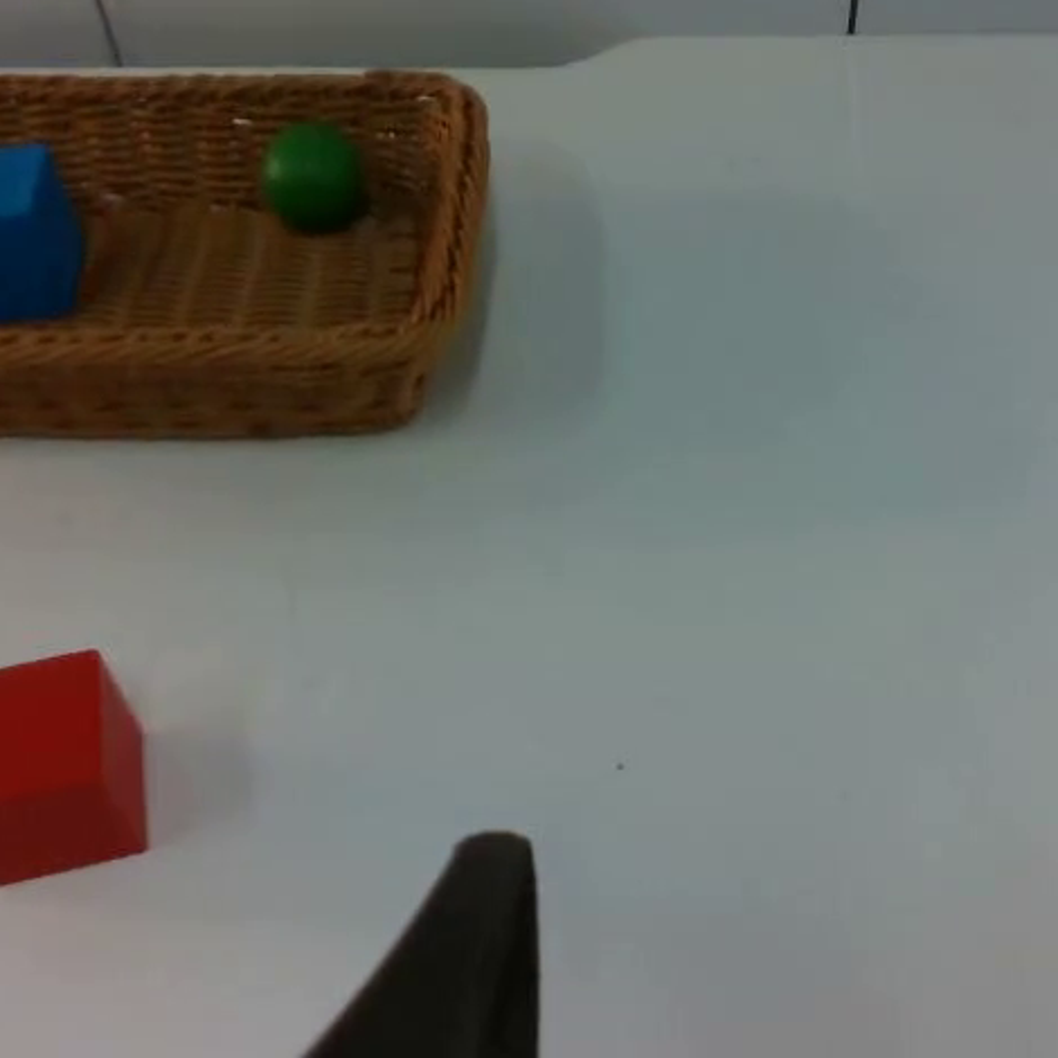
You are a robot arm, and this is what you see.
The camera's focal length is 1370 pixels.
**Question:** Please check if the ball @ (316, 192)'s width goes beyond 2.5 centimetres. True or false?
**Answer:** true

**Question:** Distance of the ball @ (316, 192) from the lens (centimetres)?
**Answer:** 59.7 centimetres

**Question:** Please report the distance between the lens and the basket @ (181, 361). [centimetres]
**Answer:** 49.4 centimetres

